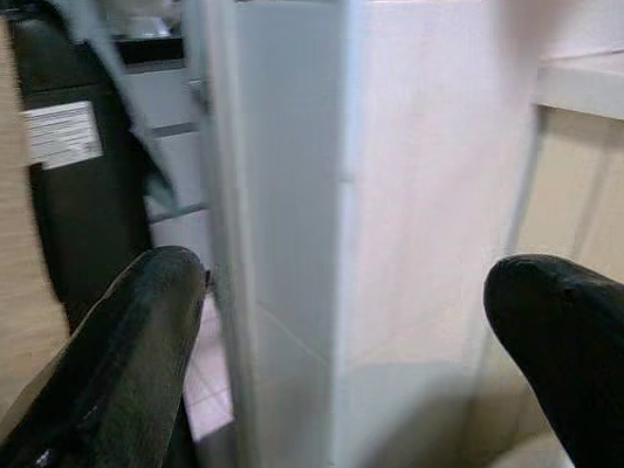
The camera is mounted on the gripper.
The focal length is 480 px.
[request] How far from the camera would you say the spot at pixel <601, 429> is?
[reply] 6.9 centimetres
[request] Depth ordering question: the spot at pixel <276, 29> in front of the spot at pixel <598, 156> relative to the camera? Yes or no?
[reply] yes
[request] Identify whichever of the spot at pixel <478, 150> and the spot at pixel <331, 131> lies farther from the camera.
[reply] the spot at pixel <478, 150>
[request] Check which of the spot at pixel <297, 123> and the spot at pixel <439, 36> is farther from the camera.
[reply] the spot at pixel <297, 123>
